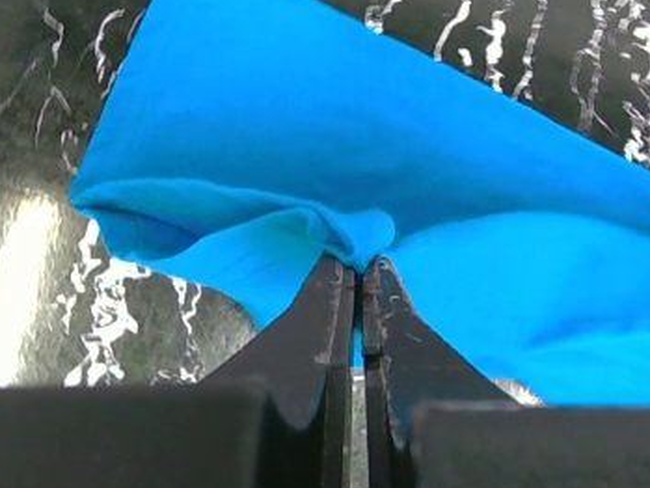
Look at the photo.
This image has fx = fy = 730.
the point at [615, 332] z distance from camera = 44.9 centimeters
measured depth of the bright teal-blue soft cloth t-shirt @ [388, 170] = 42.7 centimeters
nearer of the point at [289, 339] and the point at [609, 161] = the point at [289, 339]
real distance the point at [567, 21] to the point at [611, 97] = 5.8 centimeters
